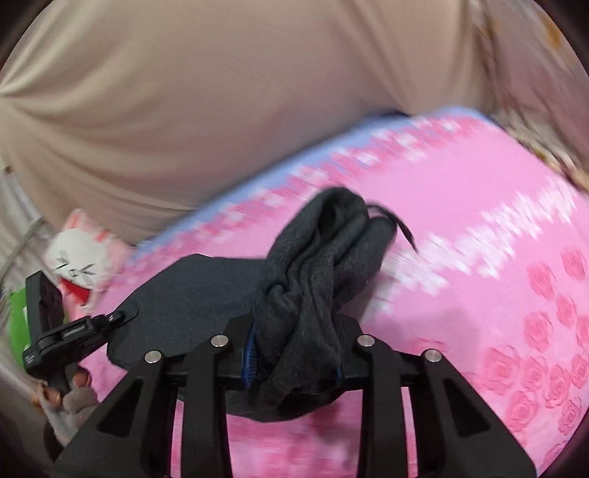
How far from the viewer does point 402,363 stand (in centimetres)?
6.6

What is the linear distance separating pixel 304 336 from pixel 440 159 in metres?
0.361

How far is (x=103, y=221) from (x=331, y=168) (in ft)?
2.744

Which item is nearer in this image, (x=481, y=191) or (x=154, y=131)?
(x=481, y=191)

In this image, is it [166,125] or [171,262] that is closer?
[166,125]

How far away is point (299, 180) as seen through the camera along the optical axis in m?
0.452

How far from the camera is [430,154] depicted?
1.030 feet

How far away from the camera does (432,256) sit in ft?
0.659

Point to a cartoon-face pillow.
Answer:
(81, 265)

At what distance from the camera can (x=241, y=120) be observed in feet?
1.326

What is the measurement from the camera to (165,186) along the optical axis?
53.3cm

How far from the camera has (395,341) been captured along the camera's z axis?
0.536 ft

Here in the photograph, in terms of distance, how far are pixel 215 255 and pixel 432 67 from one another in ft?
1.915

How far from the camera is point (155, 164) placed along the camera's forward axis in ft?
1.501

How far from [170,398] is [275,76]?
1.520ft

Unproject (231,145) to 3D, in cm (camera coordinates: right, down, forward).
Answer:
(-13.4, -20.3, 45.0)

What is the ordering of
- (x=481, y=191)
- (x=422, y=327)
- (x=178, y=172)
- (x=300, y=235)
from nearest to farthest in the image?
(x=300, y=235), (x=422, y=327), (x=481, y=191), (x=178, y=172)

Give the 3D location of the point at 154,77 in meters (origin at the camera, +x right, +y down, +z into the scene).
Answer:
(-0.272, -0.318, 0.296)
